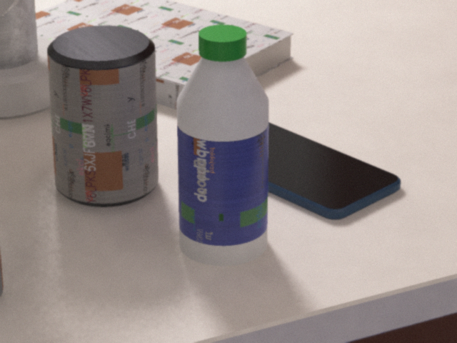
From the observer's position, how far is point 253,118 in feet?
3.02

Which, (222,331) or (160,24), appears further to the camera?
(160,24)

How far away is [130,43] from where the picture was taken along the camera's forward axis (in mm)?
1011

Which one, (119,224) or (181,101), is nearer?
(181,101)

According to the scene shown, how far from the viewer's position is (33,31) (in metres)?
1.17

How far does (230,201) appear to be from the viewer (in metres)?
0.94

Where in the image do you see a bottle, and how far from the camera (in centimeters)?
(223, 153), 92.4 centimeters

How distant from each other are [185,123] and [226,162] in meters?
0.04

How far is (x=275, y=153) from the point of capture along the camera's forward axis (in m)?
1.09

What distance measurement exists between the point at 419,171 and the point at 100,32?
10.00 inches

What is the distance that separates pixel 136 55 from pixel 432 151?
0.833ft

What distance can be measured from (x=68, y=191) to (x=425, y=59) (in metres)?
0.39

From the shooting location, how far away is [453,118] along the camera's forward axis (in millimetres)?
1165

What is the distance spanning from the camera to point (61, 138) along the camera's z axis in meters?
1.02

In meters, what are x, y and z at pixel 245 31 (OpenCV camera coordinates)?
(0.010, -0.087, 0.921)

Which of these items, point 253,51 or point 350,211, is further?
point 253,51

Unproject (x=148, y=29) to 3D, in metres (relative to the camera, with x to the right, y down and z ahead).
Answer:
(-0.069, -0.122, 1.275)

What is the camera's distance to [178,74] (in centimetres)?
118.6
